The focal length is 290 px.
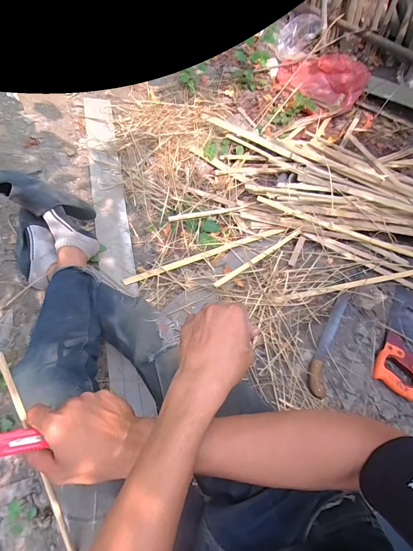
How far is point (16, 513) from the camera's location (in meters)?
0.596

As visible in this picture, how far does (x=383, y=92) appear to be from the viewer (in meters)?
1.217

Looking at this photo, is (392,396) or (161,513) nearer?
(161,513)

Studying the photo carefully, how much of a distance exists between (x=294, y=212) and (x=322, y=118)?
20.24 inches

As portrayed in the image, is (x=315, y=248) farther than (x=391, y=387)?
Yes

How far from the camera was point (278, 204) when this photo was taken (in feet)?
3.140

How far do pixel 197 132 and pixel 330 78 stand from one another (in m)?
0.629

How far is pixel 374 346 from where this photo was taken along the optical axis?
0.800 m

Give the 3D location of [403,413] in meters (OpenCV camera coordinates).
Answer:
(0.484, 0.340, 0.717)

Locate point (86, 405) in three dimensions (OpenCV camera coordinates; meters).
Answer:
(-0.136, 0.147, 0.330)

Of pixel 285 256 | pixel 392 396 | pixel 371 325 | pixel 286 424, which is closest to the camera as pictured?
pixel 286 424

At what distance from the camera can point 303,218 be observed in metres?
0.943

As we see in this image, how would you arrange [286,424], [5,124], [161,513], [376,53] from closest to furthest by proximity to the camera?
[161,513] → [286,424] → [5,124] → [376,53]

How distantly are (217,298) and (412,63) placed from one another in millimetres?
1320

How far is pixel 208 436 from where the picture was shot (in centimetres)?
32.8

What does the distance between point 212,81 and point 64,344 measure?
1.288 meters

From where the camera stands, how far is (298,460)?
0.309 m

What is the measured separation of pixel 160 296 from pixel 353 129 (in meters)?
1.047

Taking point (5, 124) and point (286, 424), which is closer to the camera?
point (286, 424)

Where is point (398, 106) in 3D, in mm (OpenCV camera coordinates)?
(801, -703, 1211)

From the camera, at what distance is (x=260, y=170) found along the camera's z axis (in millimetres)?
1073

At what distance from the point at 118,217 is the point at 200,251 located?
30.4 centimetres

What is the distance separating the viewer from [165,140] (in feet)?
3.597
